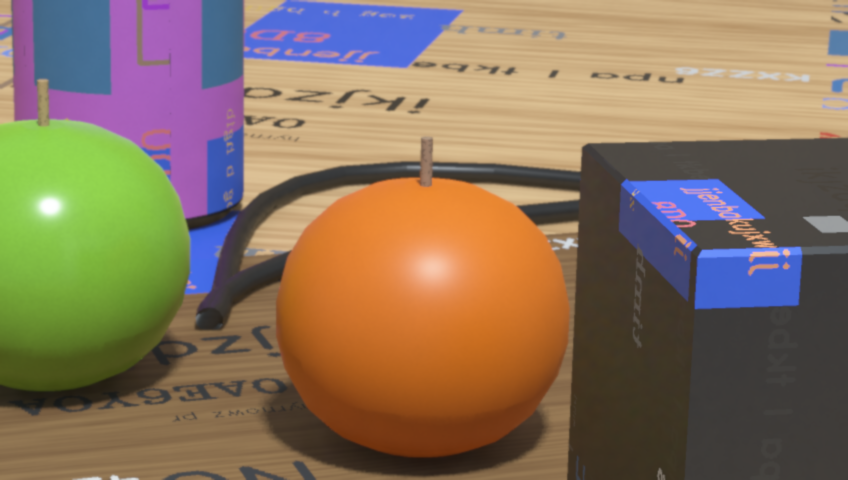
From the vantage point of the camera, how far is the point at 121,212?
48.9 cm

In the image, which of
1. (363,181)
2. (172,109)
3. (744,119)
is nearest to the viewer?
(172,109)

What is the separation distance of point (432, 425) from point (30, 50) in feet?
0.734

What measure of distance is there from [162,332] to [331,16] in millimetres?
475

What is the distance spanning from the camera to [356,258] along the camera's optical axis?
454 mm

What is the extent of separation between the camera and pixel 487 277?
1.485ft

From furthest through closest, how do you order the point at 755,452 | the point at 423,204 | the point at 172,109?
the point at 172,109 > the point at 423,204 > the point at 755,452

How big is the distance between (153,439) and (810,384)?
0.214 metres

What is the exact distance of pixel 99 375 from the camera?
502 millimetres

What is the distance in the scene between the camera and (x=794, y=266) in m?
0.298

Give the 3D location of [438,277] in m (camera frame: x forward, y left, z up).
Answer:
(0.450, -0.003, -0.007)

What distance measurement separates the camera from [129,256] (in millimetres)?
489

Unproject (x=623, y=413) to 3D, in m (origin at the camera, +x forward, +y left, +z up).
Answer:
(0.333, -0.029, -0.026)

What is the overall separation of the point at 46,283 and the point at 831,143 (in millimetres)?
193

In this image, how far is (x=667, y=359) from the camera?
310mm

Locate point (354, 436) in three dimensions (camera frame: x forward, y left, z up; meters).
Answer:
(0.467, 0.014, -0.041)

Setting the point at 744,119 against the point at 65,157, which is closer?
the point at 65,157

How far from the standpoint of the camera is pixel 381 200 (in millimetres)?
465

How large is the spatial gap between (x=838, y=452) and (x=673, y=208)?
0.133ft

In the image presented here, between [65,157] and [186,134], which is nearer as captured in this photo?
[65,157]

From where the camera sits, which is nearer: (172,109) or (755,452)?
(755,452)

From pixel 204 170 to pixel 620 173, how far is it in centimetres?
31.7

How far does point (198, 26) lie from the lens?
0.625 metres
